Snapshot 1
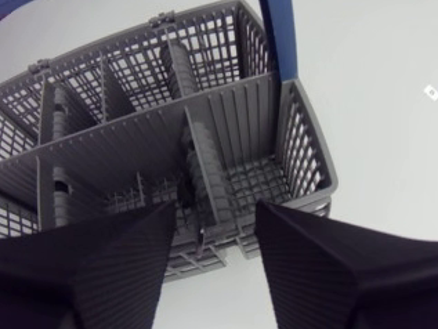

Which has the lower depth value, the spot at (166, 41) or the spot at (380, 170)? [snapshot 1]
The spot at (166, 41) is in front.

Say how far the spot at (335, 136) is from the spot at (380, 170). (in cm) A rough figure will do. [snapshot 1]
That's roughly 5 centimeters.

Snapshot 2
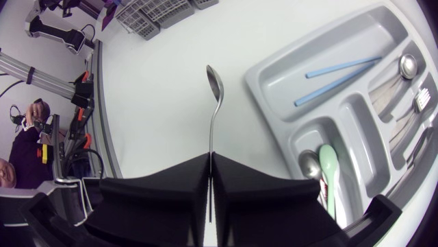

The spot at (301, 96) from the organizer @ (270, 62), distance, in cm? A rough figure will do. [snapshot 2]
Roughly 6 centimeters in a straight line.

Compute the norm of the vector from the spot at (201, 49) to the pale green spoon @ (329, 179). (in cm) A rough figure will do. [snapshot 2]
Around 29 centimeters.

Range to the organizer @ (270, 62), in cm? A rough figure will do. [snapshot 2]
Looks like 17 centimeters.

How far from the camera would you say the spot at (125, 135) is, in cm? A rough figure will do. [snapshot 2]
Depth: 30 centimeters.

